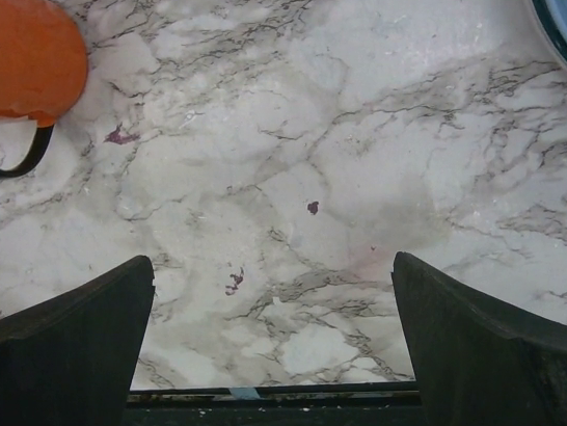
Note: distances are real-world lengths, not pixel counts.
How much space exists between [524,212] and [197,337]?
0.252m

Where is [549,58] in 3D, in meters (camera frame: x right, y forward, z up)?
(0.157, 0.235, 0.091)

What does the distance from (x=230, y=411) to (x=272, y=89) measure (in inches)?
10.08

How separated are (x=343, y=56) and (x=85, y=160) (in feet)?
0.653

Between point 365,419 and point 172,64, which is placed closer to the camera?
point 172,64

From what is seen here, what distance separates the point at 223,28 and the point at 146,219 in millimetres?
146

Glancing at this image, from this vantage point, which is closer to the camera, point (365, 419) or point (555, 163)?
point (555, 163)

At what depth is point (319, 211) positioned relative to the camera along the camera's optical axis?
0.281 meters

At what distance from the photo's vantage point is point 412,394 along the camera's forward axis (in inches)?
11.92

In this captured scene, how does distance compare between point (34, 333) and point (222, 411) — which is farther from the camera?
point (222, 411)

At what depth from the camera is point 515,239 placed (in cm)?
26.3

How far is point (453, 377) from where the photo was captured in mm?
97

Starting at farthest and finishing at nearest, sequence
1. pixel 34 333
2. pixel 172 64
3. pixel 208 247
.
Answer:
pixel 208 247 > pixel 172 64 > pixel 34 333

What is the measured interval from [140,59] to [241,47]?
71 mm

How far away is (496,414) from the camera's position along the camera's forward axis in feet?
0.252

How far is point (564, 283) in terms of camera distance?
264 millimetres

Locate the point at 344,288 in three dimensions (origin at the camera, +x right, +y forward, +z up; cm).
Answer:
(4.3, 29.1, -5.4)

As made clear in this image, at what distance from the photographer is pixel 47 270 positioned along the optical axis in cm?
33.1

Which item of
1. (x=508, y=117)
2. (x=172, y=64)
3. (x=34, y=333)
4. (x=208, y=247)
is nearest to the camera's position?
(x=34, y=333)

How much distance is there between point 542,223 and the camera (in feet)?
0.846

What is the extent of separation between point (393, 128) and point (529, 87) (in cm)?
8.3

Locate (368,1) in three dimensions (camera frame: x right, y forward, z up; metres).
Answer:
(0.051, 0.245, 0.128)

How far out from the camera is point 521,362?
0.068m
